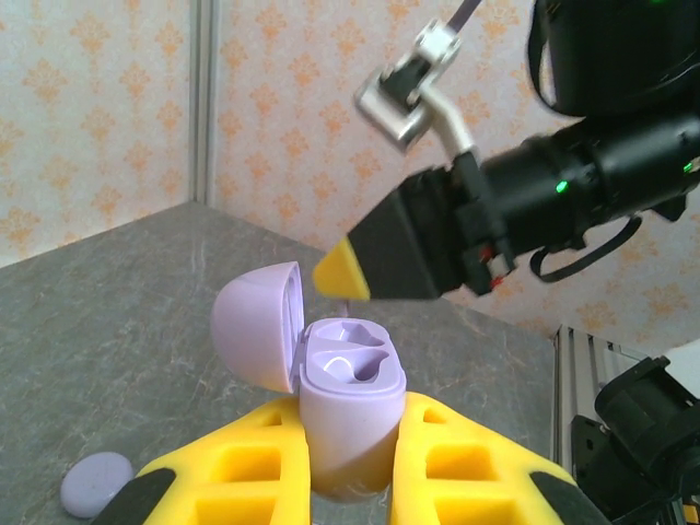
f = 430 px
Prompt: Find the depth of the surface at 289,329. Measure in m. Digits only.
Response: 0.08

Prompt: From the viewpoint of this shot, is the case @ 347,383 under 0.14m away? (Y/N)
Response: Y

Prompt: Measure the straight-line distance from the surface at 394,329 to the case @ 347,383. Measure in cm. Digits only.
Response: 54

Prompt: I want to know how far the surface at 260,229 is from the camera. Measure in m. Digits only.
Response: 0.80

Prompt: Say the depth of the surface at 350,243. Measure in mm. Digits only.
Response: 219

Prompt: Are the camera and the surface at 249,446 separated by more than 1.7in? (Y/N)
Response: Y

